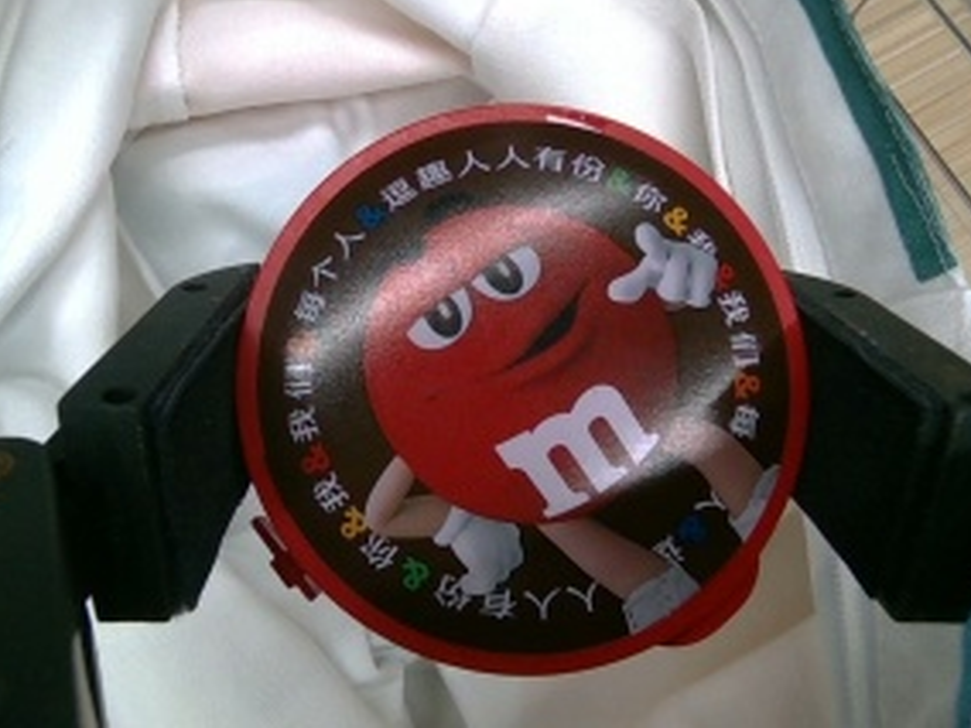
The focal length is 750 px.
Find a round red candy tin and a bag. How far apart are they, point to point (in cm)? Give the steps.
Round red candy tin: at (524, 398), depth ~ 8.3 cm
Bag: at (138, 66), depth ~ 21.0 cm
Difference across the image ~ 12.8 cm
Depth difference = 21.0 - 8.3 = 12.7 cm
Distance = sqrt(difference across the image**2 + depth difference**2) = sqrt(12.8**2 + 12.7**2) = 18.0 cm
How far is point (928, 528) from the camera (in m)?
0.07
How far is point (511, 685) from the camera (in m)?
0.19
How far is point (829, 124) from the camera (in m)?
0.17
